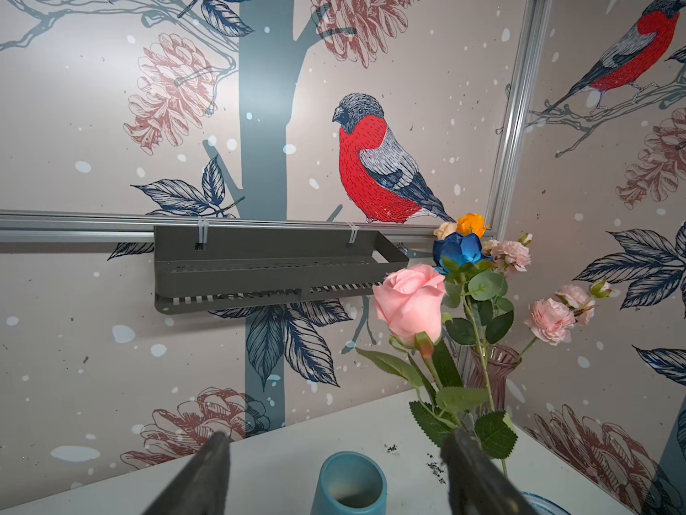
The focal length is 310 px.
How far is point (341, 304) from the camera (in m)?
0.716
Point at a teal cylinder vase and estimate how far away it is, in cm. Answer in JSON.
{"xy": [348, 509], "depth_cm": 29.1}
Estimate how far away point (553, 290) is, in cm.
72.3
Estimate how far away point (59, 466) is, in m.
0.509
